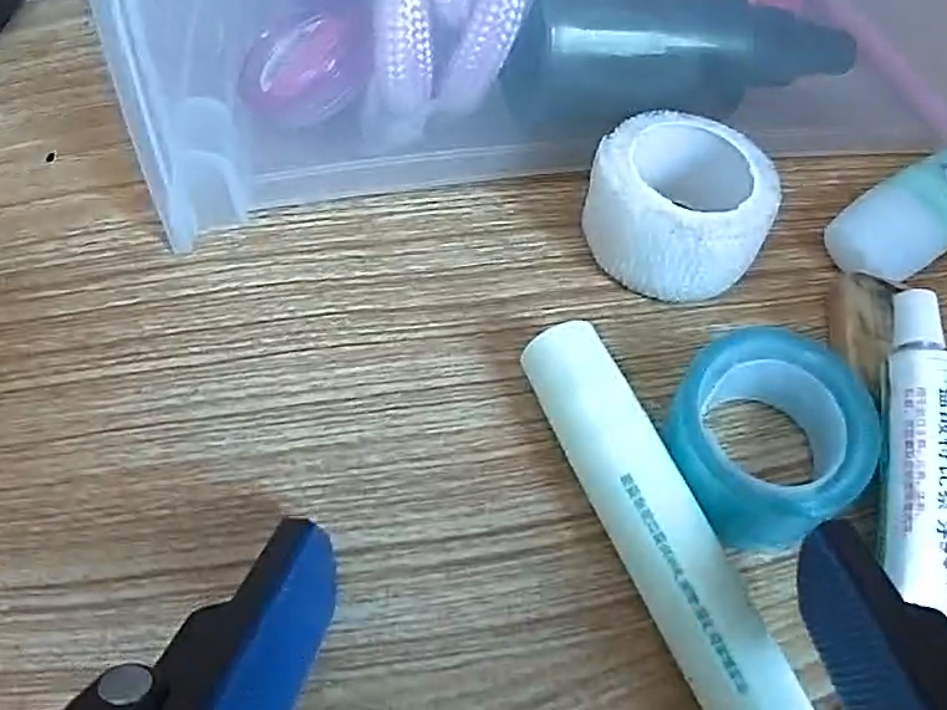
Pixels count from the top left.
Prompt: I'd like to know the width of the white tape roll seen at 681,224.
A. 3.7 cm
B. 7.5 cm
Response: A

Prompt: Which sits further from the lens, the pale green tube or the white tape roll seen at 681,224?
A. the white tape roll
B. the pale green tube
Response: A

